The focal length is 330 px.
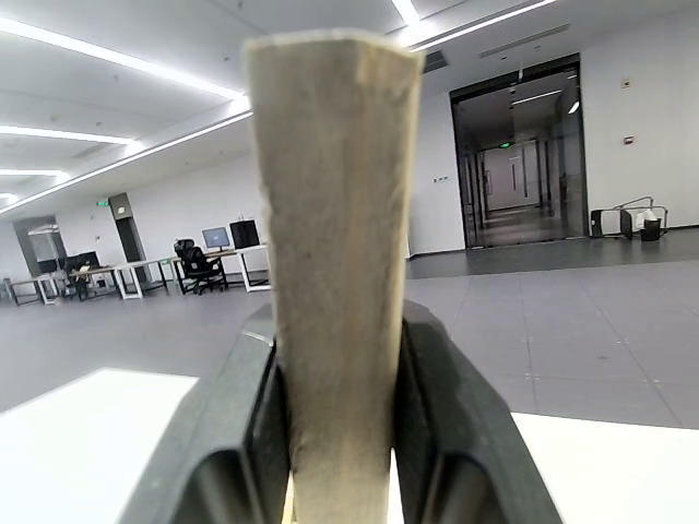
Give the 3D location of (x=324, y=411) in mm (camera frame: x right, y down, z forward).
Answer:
(-5, 26, 67)

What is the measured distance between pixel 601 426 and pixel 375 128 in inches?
17.35

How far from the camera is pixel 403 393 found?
0.064m

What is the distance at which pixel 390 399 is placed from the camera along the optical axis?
0.067 meters

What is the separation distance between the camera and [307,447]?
0.071 m

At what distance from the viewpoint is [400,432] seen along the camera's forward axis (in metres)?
0.068

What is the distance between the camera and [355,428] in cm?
6.9

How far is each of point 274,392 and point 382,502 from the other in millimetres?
46

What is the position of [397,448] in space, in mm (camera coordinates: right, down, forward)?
(11, 37, 73)

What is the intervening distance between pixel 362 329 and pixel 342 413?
0.020 m

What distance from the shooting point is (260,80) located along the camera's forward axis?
48 millimetres

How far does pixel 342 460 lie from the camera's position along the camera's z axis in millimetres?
73

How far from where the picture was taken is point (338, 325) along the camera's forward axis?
60 mm

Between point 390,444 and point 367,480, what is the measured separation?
1.2 cm

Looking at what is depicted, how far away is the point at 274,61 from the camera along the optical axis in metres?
0.047

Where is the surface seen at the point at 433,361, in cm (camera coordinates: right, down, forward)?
(1.6, 1.5, 6.1)

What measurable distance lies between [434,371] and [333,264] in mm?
26
